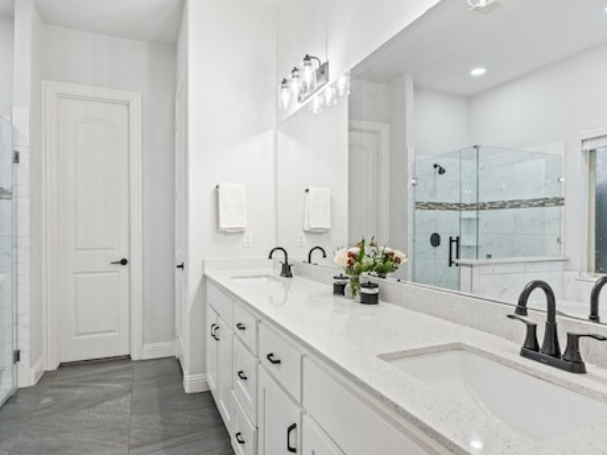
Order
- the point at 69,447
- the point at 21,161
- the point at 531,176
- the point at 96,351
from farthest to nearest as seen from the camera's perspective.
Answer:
the point at 96,351, the point at 21,161, the point at 69,447, the point at 531,176

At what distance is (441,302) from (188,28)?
266 cm

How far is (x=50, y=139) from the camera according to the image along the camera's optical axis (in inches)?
134

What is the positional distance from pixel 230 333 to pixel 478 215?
53.5 inches

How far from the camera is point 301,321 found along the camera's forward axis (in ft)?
4.60

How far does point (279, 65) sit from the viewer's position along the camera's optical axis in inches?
123

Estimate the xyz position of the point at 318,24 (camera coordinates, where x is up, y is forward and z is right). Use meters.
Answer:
(1.24, 2.48, 0.09)

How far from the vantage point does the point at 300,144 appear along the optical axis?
2.78 metres

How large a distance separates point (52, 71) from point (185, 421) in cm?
300

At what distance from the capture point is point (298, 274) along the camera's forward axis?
278 centimetres

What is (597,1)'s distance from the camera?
1.00m

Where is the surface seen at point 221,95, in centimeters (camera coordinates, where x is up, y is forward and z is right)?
(98, 303, -61)

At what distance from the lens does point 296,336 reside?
4.00ft

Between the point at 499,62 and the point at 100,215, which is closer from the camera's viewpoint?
the point at 499,62

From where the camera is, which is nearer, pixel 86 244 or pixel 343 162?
pixel 343 162

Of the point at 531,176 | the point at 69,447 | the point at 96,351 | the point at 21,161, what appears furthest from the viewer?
the point at 96,351

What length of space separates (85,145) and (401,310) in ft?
10.5

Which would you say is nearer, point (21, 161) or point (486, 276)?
point (486, 276)

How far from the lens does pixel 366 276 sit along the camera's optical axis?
1930 millimetres

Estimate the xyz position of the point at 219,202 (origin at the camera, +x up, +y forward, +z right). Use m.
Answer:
(0.18, 2.96, -0.61)

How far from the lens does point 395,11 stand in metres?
1.73

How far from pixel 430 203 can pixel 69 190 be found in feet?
10.4

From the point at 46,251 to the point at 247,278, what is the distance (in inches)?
73.7
